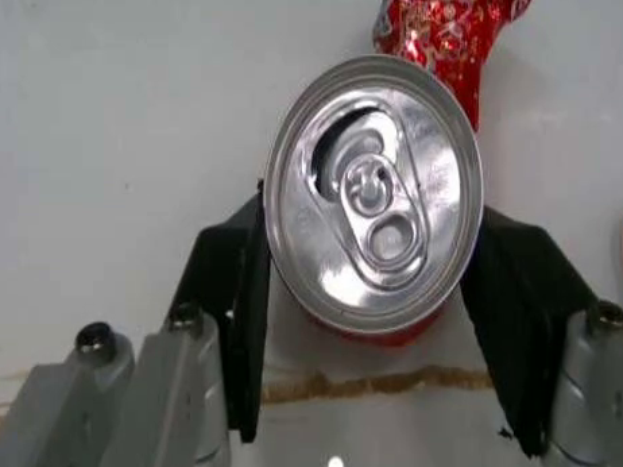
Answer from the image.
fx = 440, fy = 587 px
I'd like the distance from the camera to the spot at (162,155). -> About 16.2 cm
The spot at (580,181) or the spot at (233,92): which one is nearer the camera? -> The spot at (580,181)
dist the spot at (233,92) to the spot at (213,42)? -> About 3.2 cm
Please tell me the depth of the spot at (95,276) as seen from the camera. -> About 13.7 cm
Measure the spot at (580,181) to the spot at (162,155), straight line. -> About 14.4 cm
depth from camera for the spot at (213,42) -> About 19.7 cm
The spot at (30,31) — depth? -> About 21.8 cm
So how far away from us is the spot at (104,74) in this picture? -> About 19.3 cm
